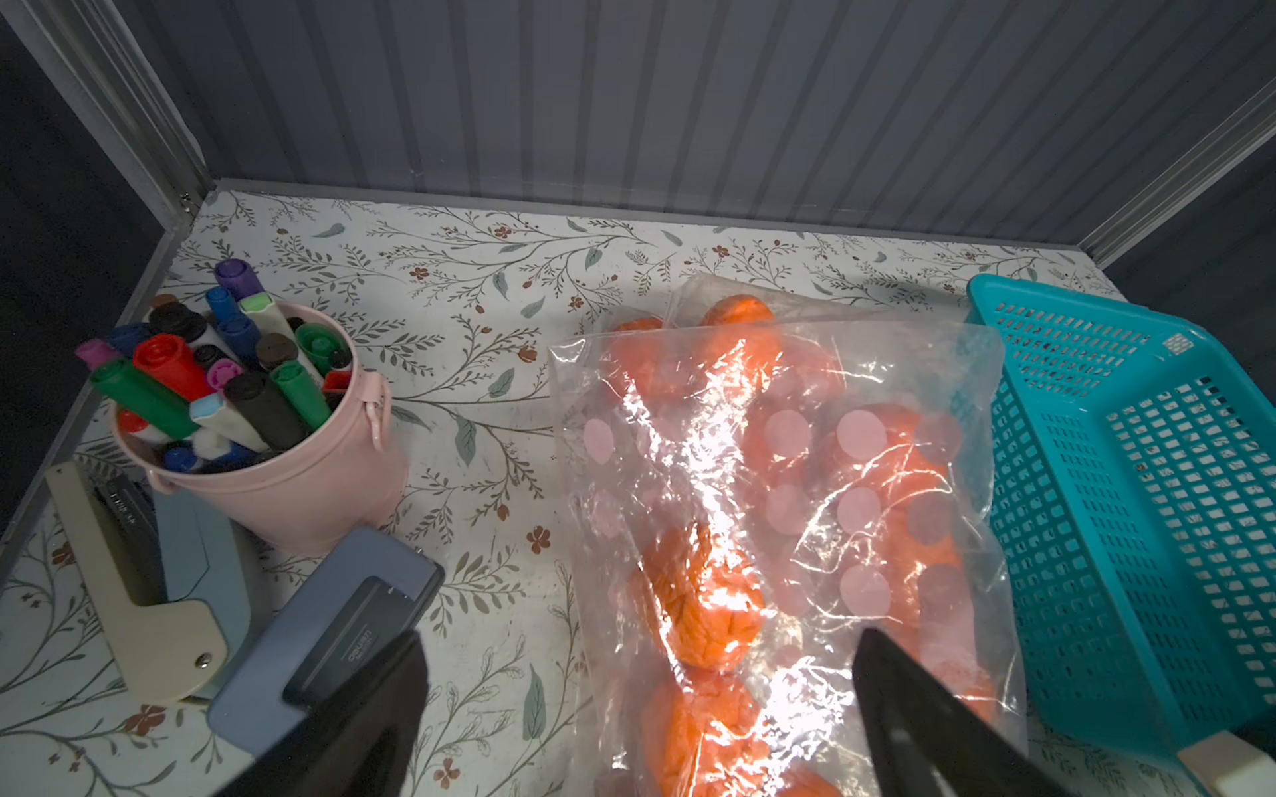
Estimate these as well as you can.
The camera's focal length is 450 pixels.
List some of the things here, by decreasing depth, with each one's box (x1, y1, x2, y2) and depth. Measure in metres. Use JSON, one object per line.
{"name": "pink bucket", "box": [112, 304, 407, 556], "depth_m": 0.236}
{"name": "marker pen", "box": [296, 322, 344, 375], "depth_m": 0.234}
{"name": "marker pen", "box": [239, 292, 294, 339], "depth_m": 0.204}
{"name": "marker pen", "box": [214, 258, 265, 300], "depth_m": 0.199}
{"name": "marker pen", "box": [206, 286, 241, 322], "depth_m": 0.191}
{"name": "marker pen", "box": [256, 333, 323, 385], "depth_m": 0.189}
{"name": "marker pen", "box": [116, 407, 173, 446], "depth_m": 0.187}
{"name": "marker pen", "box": [219, 315, 261, 365], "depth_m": 0.187}
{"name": "marker pen", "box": [163, 444, 205, 474], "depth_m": 0.183}
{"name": "marker pen", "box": [270, 360, 331, 430], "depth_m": 0.183}
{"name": "marker pen", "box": [189, 393, 268, 453], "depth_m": 0.179}
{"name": "marker pen", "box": [223, 371, 309, 451], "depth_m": 0.174}
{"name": "marker pen", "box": [104, 322, 154, 358], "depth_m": 0.173}
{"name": "marker pen", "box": [206, 359, 244, 391], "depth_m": 0.173}
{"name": "marker pen", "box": [134, 334, 213, 401], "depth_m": 0.170}
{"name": "marker pen", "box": [90, 359, 199, 440], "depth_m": 0.166}

